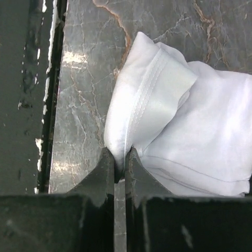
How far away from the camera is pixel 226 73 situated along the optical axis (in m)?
0.164

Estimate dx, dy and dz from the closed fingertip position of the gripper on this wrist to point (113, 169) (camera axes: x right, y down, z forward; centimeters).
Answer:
(-0.3, 0.3, -4.6)

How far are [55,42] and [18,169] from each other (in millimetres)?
98

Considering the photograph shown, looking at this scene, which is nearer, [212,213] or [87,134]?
[212,213]

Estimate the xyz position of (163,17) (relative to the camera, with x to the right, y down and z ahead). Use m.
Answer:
(0.028, -0.083, 0.174)

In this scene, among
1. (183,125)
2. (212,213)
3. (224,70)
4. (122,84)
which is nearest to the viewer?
(212,213)

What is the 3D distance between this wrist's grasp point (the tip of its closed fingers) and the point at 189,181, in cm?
5.1

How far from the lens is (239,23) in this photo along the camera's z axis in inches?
7.04

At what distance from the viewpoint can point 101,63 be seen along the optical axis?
0.170 metres

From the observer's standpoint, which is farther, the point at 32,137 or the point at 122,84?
the point at 32,137

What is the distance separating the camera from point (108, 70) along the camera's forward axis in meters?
0.171

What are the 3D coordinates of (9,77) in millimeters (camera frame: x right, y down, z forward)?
(-85, -35, 165)

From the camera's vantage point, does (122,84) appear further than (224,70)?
No

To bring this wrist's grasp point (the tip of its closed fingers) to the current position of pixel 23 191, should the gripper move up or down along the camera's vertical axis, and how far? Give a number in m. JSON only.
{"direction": "down", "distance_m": 0.032}

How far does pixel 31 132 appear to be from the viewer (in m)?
0.167

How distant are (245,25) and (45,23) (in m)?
0.154

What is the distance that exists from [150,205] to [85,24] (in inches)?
6.49

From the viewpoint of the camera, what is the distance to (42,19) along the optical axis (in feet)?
0.545

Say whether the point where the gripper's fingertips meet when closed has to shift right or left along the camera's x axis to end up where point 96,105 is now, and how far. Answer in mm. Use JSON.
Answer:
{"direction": "left", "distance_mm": 19}

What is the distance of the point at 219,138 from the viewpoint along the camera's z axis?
157 mm

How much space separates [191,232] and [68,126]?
0.148 m

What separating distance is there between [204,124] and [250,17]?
9.8 centimetres

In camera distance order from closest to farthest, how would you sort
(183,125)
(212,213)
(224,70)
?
(212,213) → (183,125) → (224,70)

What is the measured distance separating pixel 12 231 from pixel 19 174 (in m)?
0.151

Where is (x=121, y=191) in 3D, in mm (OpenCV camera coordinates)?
(-2, 24, 84)

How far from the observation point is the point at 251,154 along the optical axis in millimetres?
156

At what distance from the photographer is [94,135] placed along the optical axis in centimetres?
17.1
